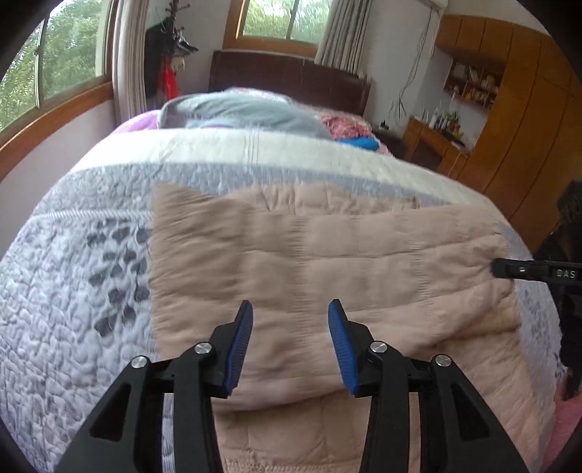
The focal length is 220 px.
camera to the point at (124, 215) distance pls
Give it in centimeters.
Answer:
24.5
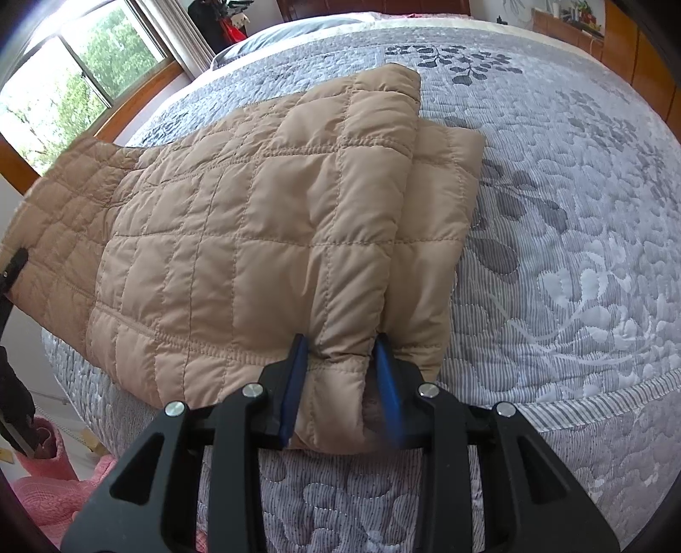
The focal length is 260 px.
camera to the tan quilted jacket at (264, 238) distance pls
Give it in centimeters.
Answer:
12.3
